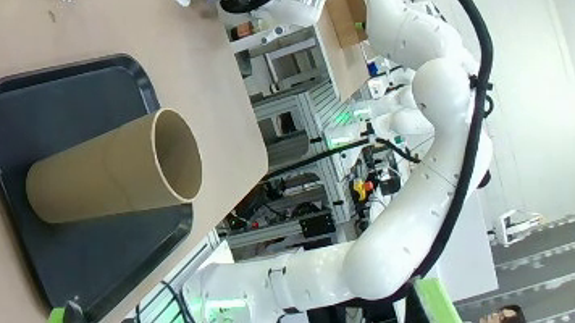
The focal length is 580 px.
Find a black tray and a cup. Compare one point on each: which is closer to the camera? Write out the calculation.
Black tray: at (89, 262), depth: about 61.3 cm
Cup: at (144, 165), depth: about 48.6 cm
Depths: 48.6 < 61.3
Closer: cup
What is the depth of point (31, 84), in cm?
60.6
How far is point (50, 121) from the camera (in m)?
0.617
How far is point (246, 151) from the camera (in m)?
1.111
